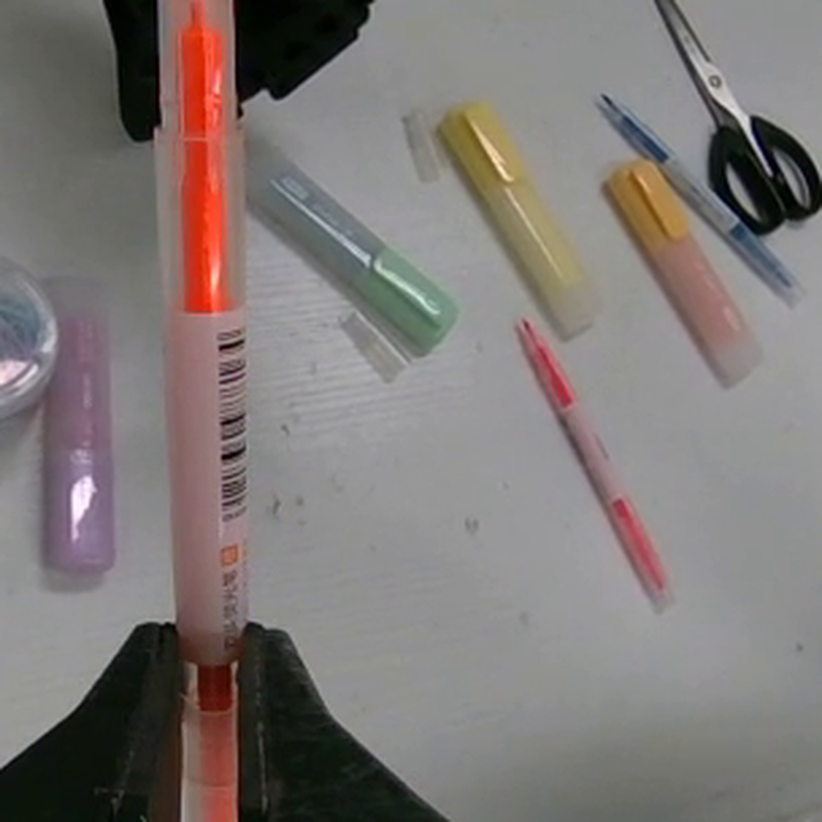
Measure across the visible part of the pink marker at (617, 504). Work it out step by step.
Physical size ≈ 14.3 cm
Opposite edges: (527, 322), (667, 603)
Size in pixels = √((667 - 527)² + (603 - 322)²) = 314 px
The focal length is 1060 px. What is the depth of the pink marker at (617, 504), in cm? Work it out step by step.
Depth = focal length · physical size / size in pixels = 1060 · 14.3 / 314 = 48.3 cm
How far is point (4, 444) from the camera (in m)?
0.40
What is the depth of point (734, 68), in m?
0.56
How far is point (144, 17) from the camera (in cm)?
36.3
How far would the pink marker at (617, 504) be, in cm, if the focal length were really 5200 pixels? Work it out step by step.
Depth = focal length · physical size / size in pixels = 5200 · 14.3 / 314 = 236.8 cm
